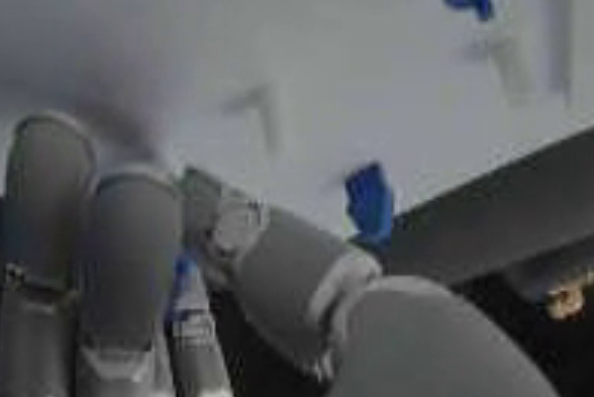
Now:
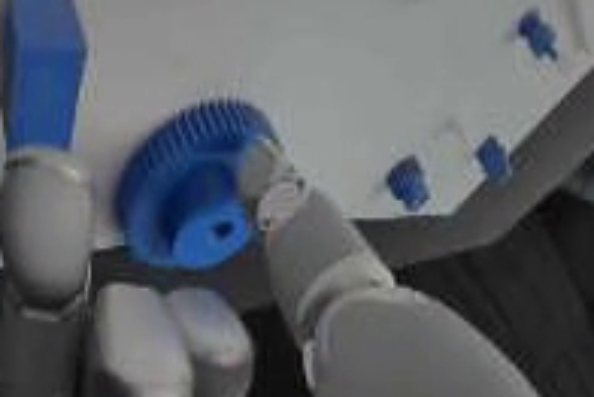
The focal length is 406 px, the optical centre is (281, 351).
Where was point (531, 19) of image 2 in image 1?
out of view
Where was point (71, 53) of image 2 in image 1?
moved
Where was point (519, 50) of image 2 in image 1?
[428, 1]
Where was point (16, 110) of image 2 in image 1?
moved
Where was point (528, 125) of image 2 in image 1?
[450, 177]
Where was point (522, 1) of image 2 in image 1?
out of view
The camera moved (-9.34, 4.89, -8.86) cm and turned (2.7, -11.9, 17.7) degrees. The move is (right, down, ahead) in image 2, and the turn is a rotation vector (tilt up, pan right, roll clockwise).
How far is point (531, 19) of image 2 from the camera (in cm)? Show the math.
Same point in image 1: out of view, so can't triangulate
Depth ≈ 14.4 cm
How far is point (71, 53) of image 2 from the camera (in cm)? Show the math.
Same point in image 1: it moved, so can't triangulate
Depth ≈ 5.2 cm
